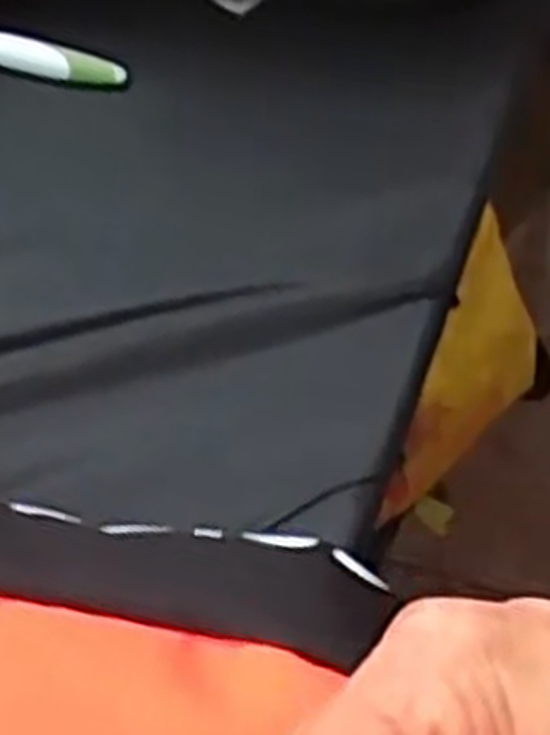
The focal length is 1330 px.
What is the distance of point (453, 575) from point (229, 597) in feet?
3.04

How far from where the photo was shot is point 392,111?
53.4cm

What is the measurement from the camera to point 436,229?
502 millimetres

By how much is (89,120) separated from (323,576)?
10.18 inches

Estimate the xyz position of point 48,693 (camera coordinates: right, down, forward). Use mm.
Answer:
(-58, 84, 333)

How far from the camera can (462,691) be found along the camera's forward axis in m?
0.23

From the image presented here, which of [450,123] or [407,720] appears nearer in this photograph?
[407,720]

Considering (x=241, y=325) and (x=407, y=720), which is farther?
(x=241, y=325)

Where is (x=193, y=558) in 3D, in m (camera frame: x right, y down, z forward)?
(-0.023, 0.055, 0.380)

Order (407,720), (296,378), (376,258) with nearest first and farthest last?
(407,720) → (296,378) → (376,258)

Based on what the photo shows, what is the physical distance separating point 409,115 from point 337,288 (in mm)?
91

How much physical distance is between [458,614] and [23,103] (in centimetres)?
40.2

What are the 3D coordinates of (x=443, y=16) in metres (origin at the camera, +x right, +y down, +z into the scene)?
(0.070, -0.147, 0.581)

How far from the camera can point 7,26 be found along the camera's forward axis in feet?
1.89

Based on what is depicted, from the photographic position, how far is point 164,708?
0.33 metres

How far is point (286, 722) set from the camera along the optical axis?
0.33 m

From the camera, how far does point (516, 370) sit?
83.6 cm

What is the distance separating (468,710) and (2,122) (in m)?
0.41

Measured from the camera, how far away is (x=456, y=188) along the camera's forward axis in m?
0.51

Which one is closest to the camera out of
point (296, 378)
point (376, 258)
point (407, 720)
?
point (407, 720)

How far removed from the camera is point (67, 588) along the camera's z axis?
36.2 centimetres

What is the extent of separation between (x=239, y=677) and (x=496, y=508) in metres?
0.97
